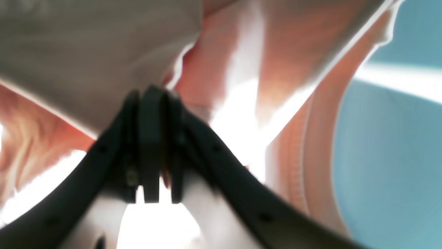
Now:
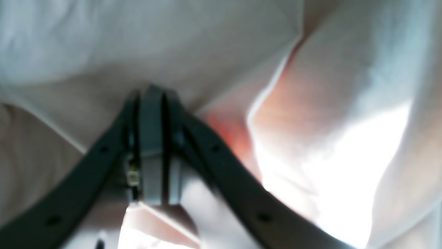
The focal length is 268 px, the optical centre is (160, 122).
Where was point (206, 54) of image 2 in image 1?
[213, 47]
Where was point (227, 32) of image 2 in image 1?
[227, 34]
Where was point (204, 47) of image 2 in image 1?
[212, 42]
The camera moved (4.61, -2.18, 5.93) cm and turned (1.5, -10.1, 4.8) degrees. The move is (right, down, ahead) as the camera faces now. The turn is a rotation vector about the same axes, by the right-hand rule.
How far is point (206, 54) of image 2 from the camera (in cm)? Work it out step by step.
Same point in image 1: (213, 47)
Lens distortion: small
Corrected for the turn = (213, 47) rotated by (-1.5, 10.1, -4.8) degrees = (257, 45)
Parallax in x = 257 - 206 = 51 px
Pixels from centre = 257 - 160 = 97 px
Depth = (focal length * move right - pixels from centre * move ahead) / parallax = (268 * 4.61 - 97 * 5.93) / 51 = (1235.48 - 575.21) / 51 = 660.27 / 51 = 12.9 cm
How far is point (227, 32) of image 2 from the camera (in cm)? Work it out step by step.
Same point in image 1: (227, 34)
Lens distortion: small
Corrected for the turn = (227, 34) rotated by (-1.5, 10.1, -4.8) degrees = (271, 29)
Parallax in x = 271 - 227 = 44 px
Pixels from centre = 271 - 160 = 111 px
Depth = (focal length * move right - pixels from centre * move ahead) / parallax = (268 * 4.61 - 111 * 5.93) / 44 = (1235.48 - 658.23) / 44 = 577.25 / 44 = 13.1 cm
